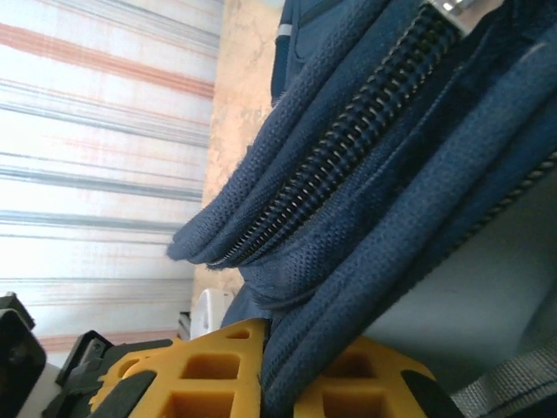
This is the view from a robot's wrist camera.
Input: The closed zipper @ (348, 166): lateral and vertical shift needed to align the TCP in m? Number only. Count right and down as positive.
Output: [+0.013, -0.051]
